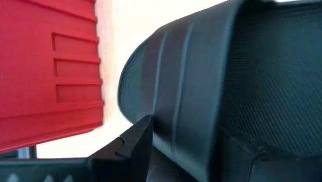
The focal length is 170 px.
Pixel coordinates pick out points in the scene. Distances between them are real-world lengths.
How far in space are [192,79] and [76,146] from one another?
31.1 cm

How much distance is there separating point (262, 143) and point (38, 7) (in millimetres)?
255

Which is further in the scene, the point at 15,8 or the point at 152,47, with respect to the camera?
the point at 15,8

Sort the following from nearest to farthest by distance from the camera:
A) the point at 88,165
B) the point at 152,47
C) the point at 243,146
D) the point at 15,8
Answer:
the point at 88,165 < the point at 243,146 < the point at 152,47 < the point at 15,8

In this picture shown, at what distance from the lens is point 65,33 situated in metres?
0.21

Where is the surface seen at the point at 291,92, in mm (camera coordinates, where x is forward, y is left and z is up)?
(92, -74, -1)

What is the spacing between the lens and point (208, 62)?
0.08 m

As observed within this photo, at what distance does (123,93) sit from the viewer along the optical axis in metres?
0.18

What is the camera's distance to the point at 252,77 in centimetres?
10.4

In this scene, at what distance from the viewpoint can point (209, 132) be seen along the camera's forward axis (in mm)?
83

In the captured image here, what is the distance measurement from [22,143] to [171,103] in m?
0.18

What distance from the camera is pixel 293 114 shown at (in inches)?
3.61

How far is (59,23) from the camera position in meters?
0.21

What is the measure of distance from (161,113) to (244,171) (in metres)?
0.06

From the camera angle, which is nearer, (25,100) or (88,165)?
(88,165)

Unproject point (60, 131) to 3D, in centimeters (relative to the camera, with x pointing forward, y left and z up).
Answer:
(21.1, 12.9, -5.3)

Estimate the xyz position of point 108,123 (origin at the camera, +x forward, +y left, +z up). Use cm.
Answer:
(24.6, 7.8, -4.8)

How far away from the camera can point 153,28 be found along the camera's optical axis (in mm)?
184

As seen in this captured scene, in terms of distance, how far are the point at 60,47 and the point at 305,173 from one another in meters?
0.25

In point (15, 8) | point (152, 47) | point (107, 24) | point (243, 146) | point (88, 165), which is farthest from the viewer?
point (107, 24)

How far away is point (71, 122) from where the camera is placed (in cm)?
21.9

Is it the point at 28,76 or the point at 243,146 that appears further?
the point at 28,76

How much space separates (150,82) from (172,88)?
0.089 ft
